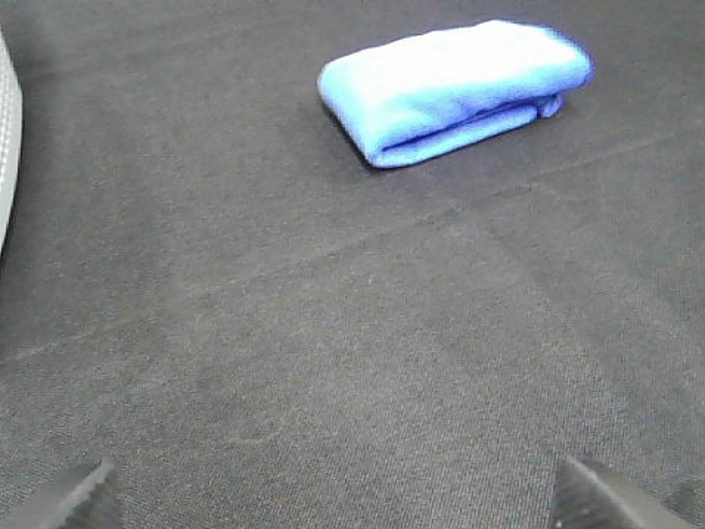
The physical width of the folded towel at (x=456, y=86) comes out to 3.6 inches.
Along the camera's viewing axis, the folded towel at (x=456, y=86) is 20.8 inches out.
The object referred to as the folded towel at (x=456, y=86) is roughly 7.4 inches long.
